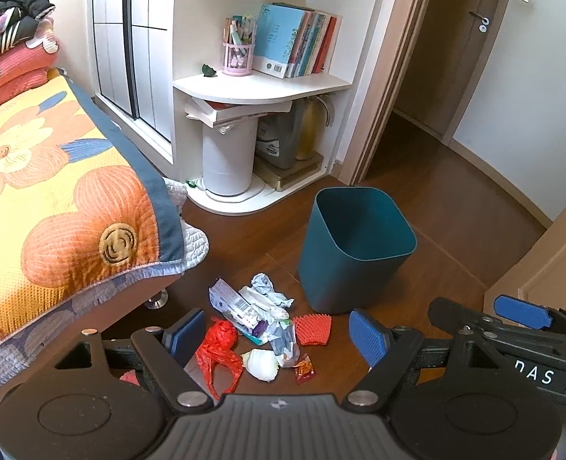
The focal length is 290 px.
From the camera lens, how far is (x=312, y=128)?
3.766 ft

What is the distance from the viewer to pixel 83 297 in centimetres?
36.7

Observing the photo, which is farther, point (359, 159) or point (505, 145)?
point (505, 145)

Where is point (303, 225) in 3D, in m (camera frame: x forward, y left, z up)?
(1.048, -0.073, 0.015)

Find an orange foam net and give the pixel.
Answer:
(313,329)

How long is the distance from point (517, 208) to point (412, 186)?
1.071 metres

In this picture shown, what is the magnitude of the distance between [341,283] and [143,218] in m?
0.487

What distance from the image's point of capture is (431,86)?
1.893 m

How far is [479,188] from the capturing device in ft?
5.336

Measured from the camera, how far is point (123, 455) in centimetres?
3.5

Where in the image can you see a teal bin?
[353, 249]

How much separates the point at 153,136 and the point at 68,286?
102.1 cm

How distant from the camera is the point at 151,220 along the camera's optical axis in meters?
0.434

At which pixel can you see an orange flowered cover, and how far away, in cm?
(49,203), 36.1 cm

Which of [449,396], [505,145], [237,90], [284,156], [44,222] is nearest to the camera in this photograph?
[449,396]

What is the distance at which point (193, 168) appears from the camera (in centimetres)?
107.8

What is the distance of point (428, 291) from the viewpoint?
944mm

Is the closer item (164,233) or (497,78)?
(164,233)

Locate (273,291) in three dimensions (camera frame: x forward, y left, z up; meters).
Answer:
(0.832, 0.027, -0.178)

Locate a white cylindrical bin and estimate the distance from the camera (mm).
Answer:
(229, 160), 969 mm

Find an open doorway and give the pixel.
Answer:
[437,82]

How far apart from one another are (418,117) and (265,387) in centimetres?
229.7

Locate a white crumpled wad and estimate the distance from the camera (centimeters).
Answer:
(262, 364), 67.1 centimeters
